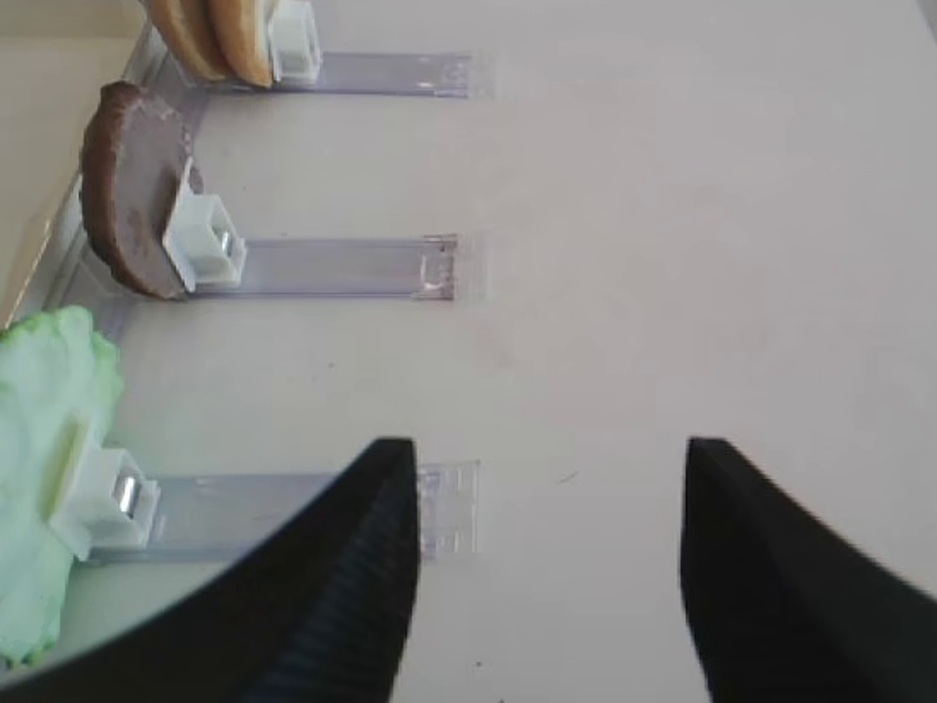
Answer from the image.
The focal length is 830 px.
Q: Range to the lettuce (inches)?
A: Close to 10.9 inches.
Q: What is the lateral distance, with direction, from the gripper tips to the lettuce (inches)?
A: Estimate: 6.5 inches to the left.
